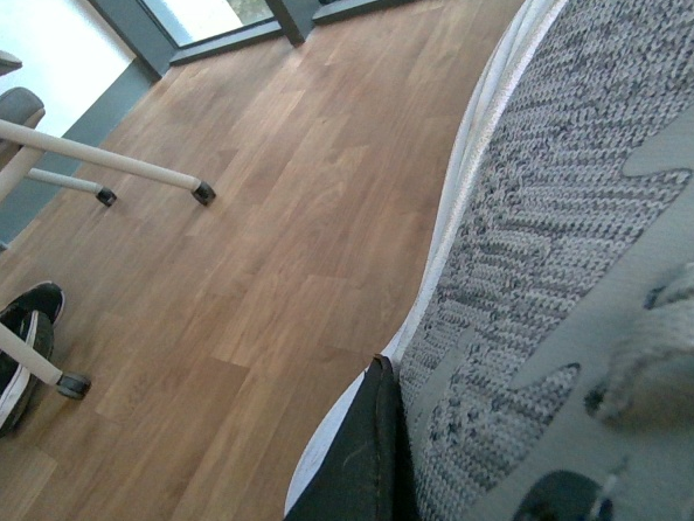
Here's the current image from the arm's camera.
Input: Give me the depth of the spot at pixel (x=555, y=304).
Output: 6.7 cm
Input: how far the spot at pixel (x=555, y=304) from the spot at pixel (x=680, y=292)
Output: 1.5 cm
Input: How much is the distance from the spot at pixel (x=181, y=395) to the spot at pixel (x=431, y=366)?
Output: 78.5 cm
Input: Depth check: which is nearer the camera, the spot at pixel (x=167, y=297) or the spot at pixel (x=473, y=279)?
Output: the spot at pixel (x=473, y=279)
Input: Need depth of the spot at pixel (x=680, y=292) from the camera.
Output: 5.7 cm
